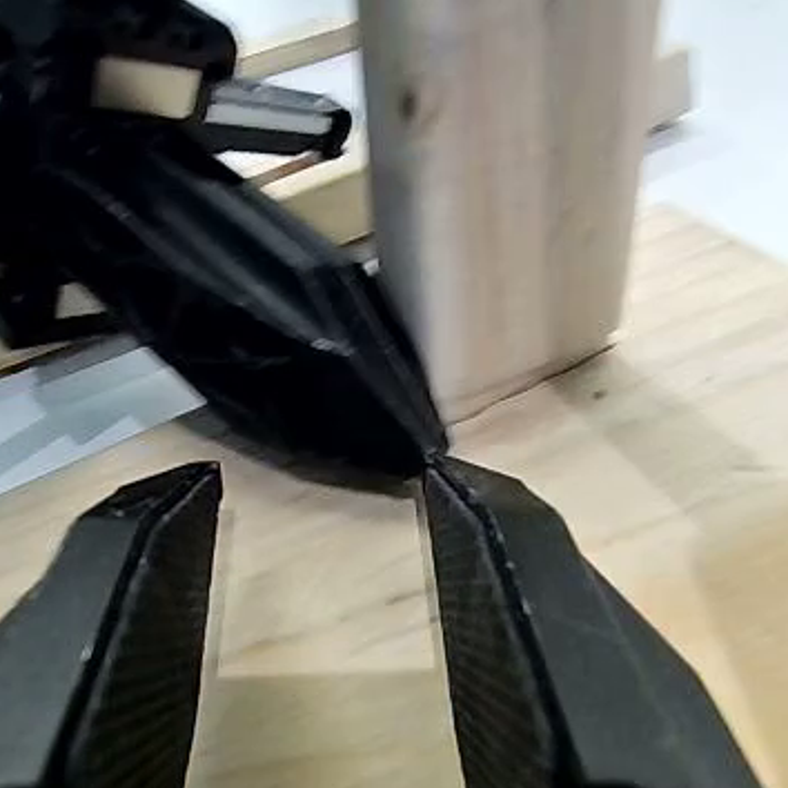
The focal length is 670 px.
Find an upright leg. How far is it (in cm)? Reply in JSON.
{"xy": [515, 123], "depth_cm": 9.9}
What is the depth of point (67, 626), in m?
0.06
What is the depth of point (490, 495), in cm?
8.1
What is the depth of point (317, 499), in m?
0.12
